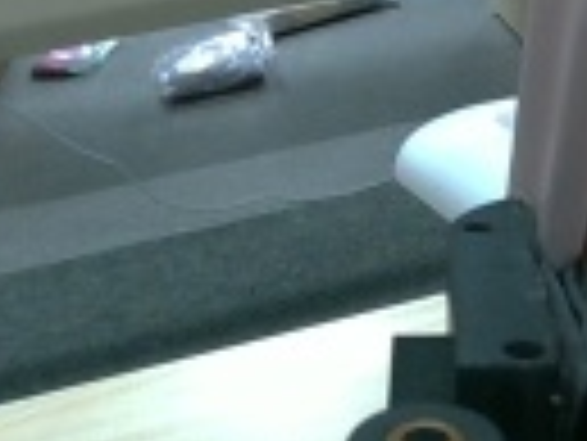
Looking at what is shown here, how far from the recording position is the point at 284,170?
1.80 metres

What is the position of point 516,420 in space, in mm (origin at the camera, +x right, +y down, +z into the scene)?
(18, 16, 79)

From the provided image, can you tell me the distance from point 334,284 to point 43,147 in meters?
0.79

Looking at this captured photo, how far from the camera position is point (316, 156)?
182.5cm

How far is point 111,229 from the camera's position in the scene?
68.64 inches

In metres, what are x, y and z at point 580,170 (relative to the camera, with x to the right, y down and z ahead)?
(0.029, -0.005, 0.097)

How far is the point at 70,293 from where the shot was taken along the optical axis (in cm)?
161.7

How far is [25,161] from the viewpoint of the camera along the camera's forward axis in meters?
2.00

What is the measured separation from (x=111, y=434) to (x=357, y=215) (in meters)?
1.24

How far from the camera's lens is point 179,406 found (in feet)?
1.40

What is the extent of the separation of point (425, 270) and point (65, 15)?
2.181ft

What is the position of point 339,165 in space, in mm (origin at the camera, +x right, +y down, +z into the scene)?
(88, -98, 1791)

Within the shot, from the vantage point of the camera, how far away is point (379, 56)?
6.981 feet

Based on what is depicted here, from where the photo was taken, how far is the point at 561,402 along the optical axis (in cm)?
8.1

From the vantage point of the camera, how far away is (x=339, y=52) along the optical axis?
2.17m
